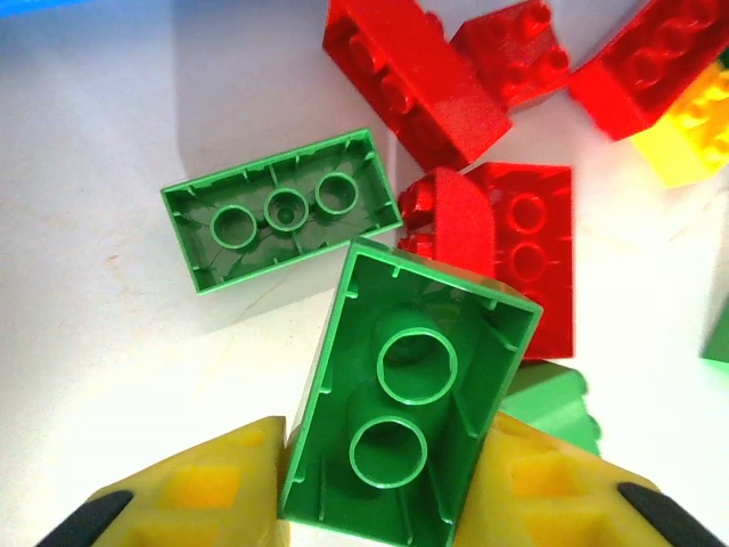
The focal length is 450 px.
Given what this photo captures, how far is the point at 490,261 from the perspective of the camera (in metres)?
0.132

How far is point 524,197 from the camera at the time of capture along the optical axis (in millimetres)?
147

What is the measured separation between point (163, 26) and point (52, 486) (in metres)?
0.151

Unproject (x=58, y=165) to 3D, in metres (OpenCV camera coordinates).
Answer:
(-0.097, -0.034, 0.140)

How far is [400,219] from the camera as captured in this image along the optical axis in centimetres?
13.7

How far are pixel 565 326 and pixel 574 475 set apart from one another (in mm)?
91

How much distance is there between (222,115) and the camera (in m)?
0.150

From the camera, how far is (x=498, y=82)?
0.145 metres

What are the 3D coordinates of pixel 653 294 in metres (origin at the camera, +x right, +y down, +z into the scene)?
(0.116, 0.009, 0.179)

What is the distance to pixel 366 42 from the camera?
5.17 inches

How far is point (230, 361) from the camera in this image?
0.149 meters

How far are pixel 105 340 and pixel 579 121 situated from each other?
0.188 metres

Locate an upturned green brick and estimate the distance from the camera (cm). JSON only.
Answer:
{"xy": [410, 376], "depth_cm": 8.2}

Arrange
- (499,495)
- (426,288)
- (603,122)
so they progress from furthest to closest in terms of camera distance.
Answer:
1. (603,122)
2. (426,288)
3. (499,495)

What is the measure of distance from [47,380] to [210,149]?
8.9 centimetres

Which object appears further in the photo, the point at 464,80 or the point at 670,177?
the point at 670,177

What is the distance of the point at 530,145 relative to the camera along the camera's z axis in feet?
0.558
